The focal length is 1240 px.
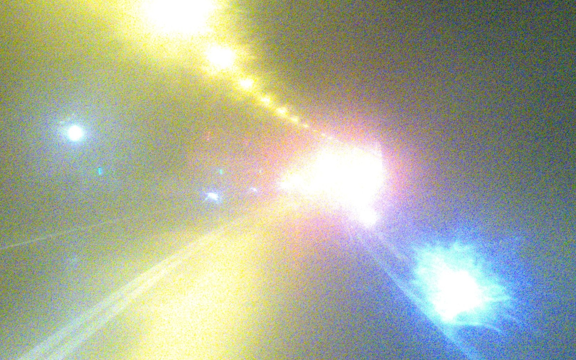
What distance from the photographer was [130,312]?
43.7 ft

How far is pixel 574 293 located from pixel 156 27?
62.3 feet

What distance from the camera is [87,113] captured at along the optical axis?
44991 mm

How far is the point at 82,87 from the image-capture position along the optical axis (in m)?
44.7

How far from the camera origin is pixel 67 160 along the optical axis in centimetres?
4487

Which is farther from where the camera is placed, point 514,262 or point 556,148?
point 514,262

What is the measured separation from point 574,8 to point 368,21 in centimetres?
1619

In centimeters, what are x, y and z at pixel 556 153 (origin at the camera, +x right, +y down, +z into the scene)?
(345, -34, 1591)

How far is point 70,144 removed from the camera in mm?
45003

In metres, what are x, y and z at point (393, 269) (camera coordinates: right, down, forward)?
(1.64, 1.38, 19.23)

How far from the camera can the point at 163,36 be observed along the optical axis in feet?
107

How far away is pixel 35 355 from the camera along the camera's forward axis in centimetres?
993

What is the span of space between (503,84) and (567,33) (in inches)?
199

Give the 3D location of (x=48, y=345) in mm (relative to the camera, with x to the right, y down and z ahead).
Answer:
(-2037, 1400, 10496)

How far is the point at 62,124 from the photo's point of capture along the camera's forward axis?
44.8 m

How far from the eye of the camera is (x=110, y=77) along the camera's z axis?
148 feet

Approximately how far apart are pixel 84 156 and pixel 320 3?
19988 millimetres

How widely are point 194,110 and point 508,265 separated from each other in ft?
163

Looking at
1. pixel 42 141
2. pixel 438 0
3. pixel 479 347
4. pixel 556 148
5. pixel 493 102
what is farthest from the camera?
pixel 42 141

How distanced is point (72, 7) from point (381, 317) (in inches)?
614

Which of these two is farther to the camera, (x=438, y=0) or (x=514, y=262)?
(x=438, y=0)

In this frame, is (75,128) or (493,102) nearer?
(493,102)

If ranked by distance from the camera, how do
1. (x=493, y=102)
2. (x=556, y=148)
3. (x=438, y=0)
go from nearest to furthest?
(x=556, y=148) < (x=493, y=102) < (x=438, y=0)
